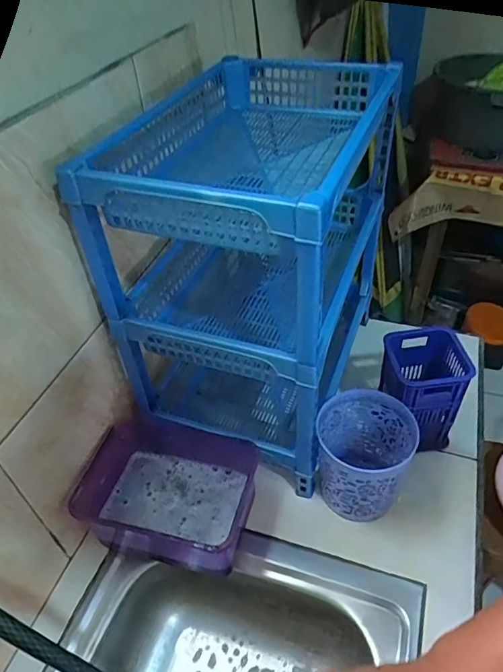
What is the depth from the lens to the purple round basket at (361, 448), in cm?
65.5
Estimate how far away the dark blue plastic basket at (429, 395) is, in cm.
71.0
